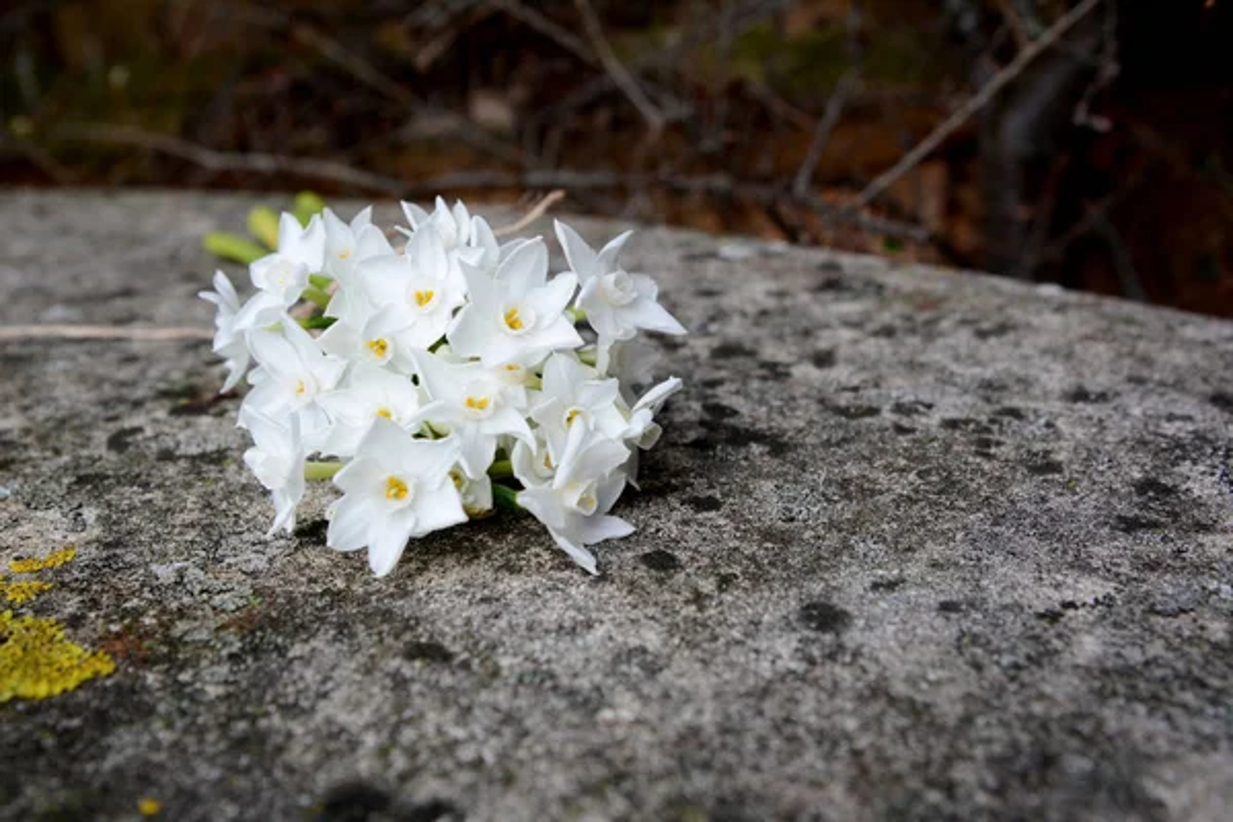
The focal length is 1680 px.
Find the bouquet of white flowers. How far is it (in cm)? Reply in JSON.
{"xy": [440, 377], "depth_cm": 36.5}
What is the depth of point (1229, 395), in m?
0.444
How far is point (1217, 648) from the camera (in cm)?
33.6
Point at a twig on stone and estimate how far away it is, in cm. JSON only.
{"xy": [531, 214], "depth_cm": 45.1}
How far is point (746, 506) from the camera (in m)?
0.393
